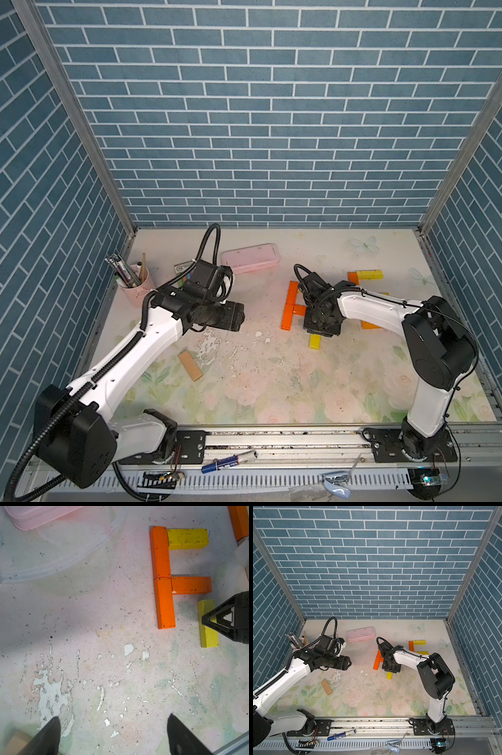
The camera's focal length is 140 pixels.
Q1. I need the approach-axis distance from the fingertips to the yellow block at x=187, y=539. (in mm) Number only.
A1. 259

Q2. distance left right from fingers to the yellow block at x=187, y=539, in mm? Number only. Positive means right.
A2. +142

